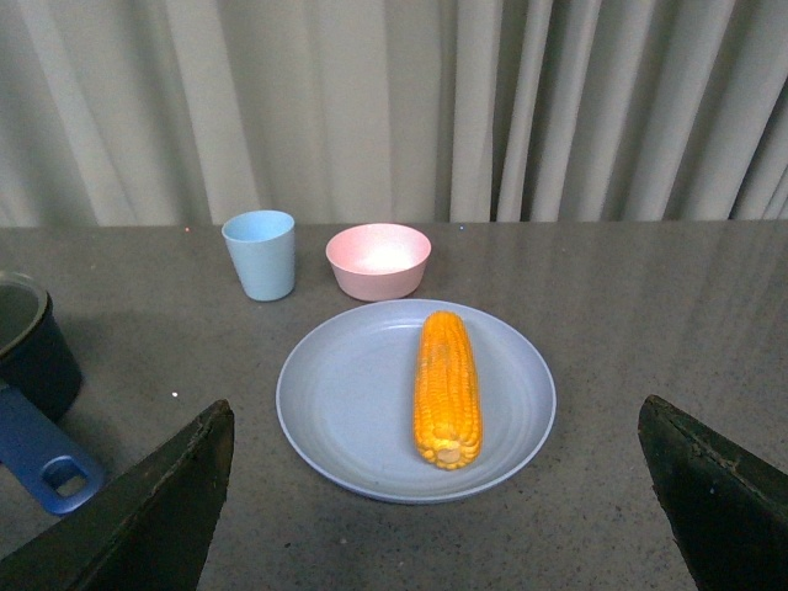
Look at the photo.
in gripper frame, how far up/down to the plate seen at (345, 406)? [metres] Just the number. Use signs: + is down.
0.209
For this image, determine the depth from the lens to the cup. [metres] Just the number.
0.505
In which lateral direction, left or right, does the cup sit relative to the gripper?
left
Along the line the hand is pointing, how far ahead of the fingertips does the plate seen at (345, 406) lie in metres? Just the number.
0.232
